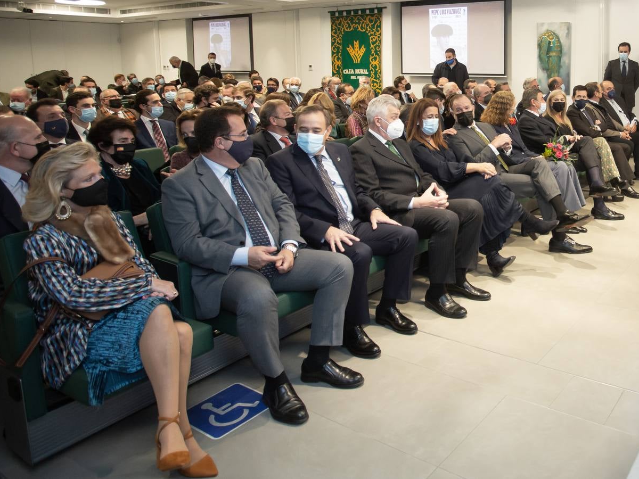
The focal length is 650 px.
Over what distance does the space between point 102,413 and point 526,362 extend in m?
2.00

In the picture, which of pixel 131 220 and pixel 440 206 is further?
pixel 440 206

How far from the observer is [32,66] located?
61.5 ft

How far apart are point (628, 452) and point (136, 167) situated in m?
2.83

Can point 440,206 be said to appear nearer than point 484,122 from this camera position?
Yes

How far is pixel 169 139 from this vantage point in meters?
6.21

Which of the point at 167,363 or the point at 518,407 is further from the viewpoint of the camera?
the point at 518,407

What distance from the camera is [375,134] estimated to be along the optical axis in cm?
413

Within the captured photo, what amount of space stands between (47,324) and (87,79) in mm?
10443

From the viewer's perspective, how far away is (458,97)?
5.02 m

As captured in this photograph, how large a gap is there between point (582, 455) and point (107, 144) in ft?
8.91

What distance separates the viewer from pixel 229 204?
9.98ft

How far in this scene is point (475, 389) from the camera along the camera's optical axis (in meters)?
2.99

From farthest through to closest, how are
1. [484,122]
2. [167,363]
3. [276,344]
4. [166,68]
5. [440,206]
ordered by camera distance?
[166,68]
[484,122]
[440,206]
[276,344]
[167,363]

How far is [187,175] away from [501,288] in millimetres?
2337

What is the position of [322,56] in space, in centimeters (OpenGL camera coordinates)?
(8, 429, -1529)

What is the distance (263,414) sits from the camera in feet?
9.21

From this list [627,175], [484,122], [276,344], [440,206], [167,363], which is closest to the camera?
[167,363]

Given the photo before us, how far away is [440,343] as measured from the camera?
11.5 ft

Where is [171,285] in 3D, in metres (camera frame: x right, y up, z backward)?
(-0.59, -0.18, -2.63)

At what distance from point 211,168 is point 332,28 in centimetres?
1270

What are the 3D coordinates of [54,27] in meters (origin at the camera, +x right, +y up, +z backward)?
(-7.71, 6.18, -19.08)

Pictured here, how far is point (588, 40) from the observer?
36.2ft
